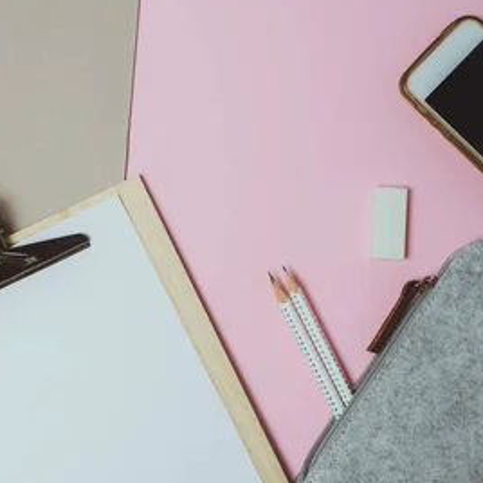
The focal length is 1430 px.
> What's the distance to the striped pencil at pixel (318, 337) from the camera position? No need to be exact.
Approx. 92 cm
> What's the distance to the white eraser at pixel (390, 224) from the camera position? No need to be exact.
Approx. 93 cm
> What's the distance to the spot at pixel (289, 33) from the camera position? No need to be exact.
Approx. 94 cm
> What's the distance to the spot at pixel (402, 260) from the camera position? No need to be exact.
Approx. 93 cm
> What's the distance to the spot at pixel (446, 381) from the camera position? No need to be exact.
Approx. 90 cm
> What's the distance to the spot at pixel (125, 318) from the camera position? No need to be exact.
Approx. 91 cm
